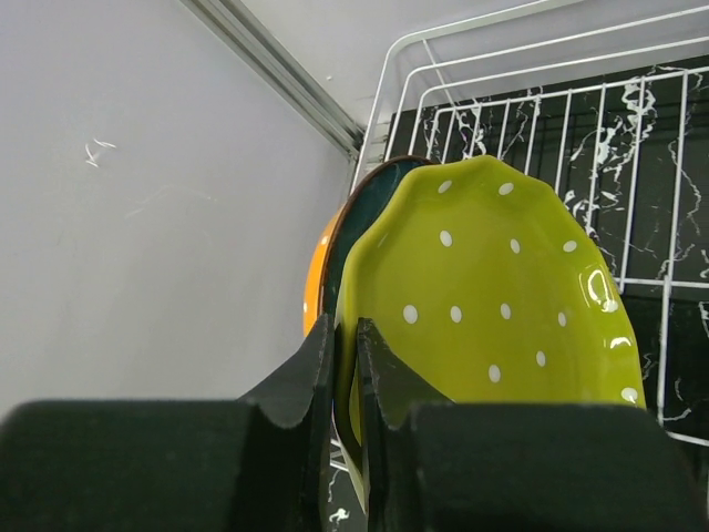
In the actual world, the point at (79, 70) is how far from the point at (448, 304)?
338 mm
What's the z-distance of the point at (42, 185) from the camera?
315 mm
What's the z-distance of the point at (448, 304) from the camera?
187 mm
Next, the distance between the point at (304, 191) and the point at (678, 50).
401 mm
Could you estimate how far the point at (678, 50) is from the camera?
374 mm
ok so the point at (418, 41) and the point at (79, 70), which one is further away from the camera in this shot
the point at (418, 41)
Checking: how far is the point at (304, 191) from my camera right now?
551 mm
